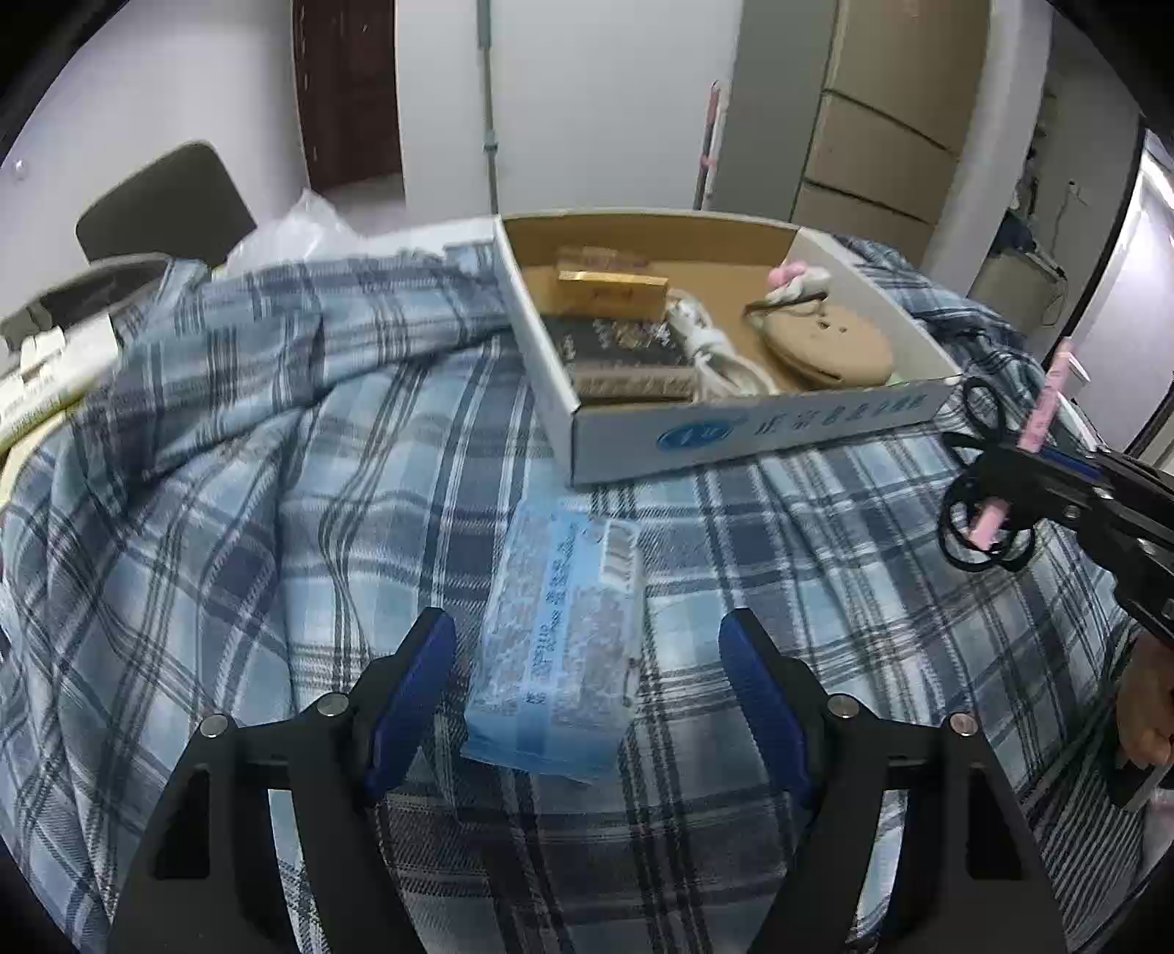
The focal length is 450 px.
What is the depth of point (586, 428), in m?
0.142
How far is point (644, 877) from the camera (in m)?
0.093
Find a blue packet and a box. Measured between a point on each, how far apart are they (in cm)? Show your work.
Blue packet: at (556, 667), depth ≈ 10.6 cm
Box: at (715, 256), depth ≈ 29.5 cm
Difference across the image ≈ 24.6 cm
Depth difference = 29.5 − 10.6 = 18.9 cm
Straight-line distance = √(difference across the image² + depth difference²) = √(24.6² + 18.9²) = 31.0 cm
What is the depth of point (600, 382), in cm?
18.6
